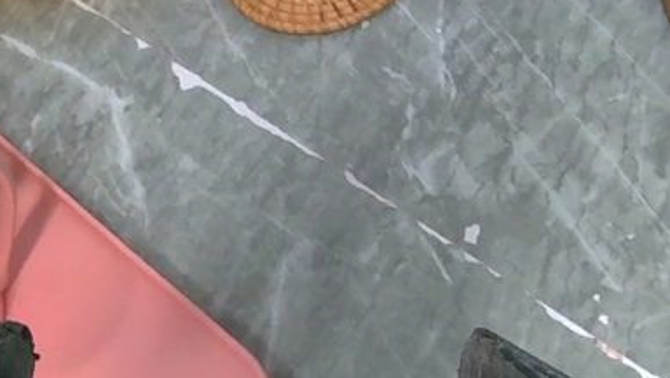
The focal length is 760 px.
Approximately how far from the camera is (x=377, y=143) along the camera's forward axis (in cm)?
34.2

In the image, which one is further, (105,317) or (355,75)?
(355,75)

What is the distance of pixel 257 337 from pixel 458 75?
0.486 feet

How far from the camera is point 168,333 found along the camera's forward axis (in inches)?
12.38

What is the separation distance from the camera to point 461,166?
330 millimetres

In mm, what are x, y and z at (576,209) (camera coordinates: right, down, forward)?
(97, 9, 312)

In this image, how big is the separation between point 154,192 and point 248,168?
0.047 m

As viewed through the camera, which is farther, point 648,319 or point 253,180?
point 253,180

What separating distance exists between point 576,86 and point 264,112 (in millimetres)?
139

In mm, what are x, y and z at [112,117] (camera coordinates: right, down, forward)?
(-113, -36, 376)

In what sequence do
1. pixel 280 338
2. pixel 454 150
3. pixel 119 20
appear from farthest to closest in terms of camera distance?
pixel 119 20 → pixel 454 150 → pixel 280 338

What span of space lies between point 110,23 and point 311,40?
115mm

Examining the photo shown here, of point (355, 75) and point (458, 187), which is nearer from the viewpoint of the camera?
point (458, 187)

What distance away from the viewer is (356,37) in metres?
0.371

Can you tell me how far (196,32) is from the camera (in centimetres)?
39.1

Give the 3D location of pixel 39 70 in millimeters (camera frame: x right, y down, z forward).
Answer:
(-160, -64, 400)

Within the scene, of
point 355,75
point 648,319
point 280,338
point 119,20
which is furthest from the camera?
point 119,20

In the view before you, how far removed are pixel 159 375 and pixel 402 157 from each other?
0.141m

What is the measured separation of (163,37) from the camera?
394 mm

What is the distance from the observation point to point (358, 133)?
1.136 feet

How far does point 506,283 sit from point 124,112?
0.203 m

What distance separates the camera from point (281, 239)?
32.9 centimetres

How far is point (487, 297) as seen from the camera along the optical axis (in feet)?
0.991
